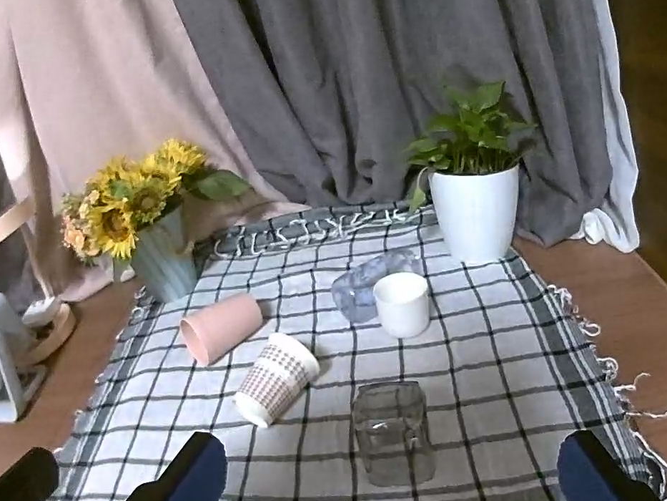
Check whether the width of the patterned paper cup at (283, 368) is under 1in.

no

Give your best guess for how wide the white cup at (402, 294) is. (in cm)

The white cup at (402, 294): about 6.7cm.

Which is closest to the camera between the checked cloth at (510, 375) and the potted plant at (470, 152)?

That's the checked cloth.

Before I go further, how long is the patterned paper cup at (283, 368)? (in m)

Estimated 0.104m.

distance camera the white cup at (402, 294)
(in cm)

Approximately 54.5cm.

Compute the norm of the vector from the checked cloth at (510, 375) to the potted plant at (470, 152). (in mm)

Somewhere around 335mm.

